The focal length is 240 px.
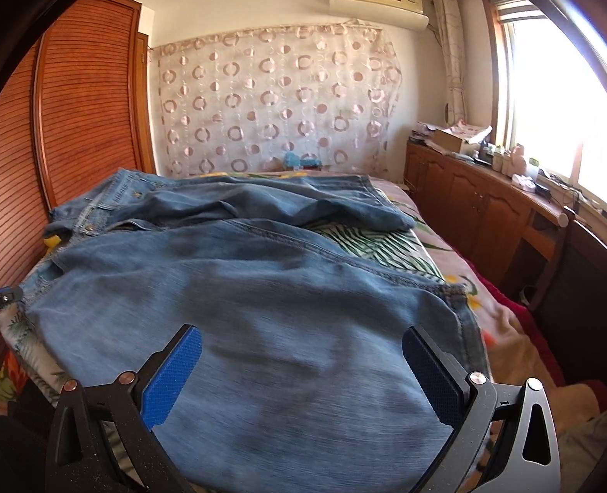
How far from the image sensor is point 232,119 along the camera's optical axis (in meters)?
1.86

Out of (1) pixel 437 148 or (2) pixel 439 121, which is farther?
(2) pixel 439 121

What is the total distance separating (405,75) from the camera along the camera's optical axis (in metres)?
1.60

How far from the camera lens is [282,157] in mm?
2044

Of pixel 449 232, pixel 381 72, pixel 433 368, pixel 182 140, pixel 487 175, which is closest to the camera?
pixel 433 368

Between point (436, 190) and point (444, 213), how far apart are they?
20.2cm

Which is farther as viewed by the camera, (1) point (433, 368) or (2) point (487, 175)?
(2) point (487, 175)

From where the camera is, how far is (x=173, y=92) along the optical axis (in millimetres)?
1693

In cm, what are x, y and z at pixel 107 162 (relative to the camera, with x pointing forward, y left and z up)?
(89.8, 101.0, 45.6)

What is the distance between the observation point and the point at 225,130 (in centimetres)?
191.6

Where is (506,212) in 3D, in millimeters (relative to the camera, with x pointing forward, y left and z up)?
(845, -964, 179)

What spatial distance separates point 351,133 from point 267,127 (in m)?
0.73

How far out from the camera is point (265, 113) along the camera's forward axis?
1854 mm

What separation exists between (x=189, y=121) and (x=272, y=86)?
2.688 feet

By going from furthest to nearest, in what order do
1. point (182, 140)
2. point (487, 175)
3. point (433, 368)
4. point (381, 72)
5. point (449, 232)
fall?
point (182, 140) → point (381, 72) → point (449, 232) → point (487, 175) → point (433, 368)

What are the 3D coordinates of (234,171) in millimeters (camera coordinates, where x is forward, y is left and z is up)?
(2096, 631, 693)

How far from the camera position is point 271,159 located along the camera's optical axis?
2.05 meters

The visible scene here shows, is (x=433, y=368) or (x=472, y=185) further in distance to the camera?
(x=472, y=185)

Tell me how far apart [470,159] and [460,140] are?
0.19 meters

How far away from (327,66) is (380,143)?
827mm

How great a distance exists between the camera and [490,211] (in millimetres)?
962

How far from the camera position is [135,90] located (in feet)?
3.18

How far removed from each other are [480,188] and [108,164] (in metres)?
1.98
